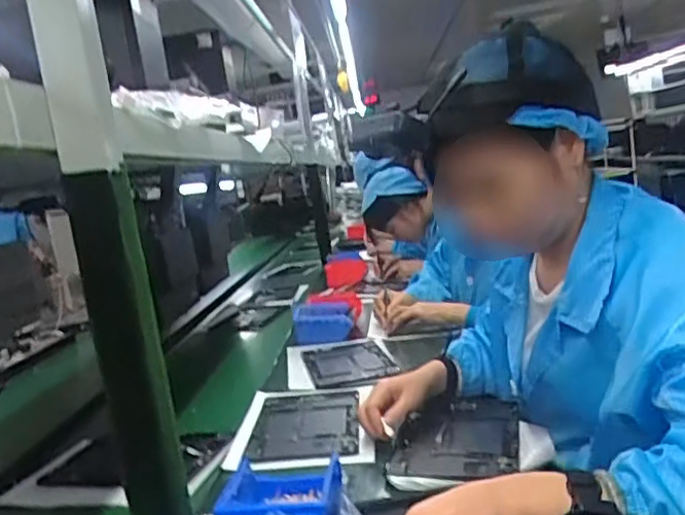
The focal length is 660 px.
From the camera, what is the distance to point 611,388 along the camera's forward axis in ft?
2.138

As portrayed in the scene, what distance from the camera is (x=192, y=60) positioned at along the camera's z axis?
6.708ft

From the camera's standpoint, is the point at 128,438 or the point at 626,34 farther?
the point at 626,34

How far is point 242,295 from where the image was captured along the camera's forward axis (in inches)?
93.26

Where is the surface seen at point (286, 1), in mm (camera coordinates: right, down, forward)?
(-187, -850, 2206)

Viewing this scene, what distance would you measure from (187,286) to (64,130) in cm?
124.2

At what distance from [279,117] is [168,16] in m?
0.476

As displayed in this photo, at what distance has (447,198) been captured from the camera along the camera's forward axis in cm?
72.8

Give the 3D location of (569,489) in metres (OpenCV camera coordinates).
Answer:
(0.187, 0.191, 0.546)

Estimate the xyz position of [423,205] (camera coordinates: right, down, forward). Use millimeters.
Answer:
(218, -140, 1791)

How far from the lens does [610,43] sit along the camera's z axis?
2438mm

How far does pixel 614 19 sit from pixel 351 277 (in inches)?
50.18

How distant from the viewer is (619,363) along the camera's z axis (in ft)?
2.130

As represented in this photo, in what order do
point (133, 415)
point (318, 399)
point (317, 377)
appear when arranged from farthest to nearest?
point (317, 377)
point (318, 399)
point (133, 415)

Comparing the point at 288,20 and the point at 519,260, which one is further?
the point at 288,20

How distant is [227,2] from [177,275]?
755 mm

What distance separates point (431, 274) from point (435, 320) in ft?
0.750

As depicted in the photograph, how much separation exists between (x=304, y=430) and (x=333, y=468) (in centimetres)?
20.4

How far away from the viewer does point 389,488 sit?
2.427ft

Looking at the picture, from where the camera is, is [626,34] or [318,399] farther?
[626,34]

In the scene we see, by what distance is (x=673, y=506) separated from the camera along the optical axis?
50.9 centimetres

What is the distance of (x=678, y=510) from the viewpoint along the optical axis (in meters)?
0.508

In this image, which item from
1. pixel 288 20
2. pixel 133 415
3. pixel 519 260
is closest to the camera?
pixel 133 415
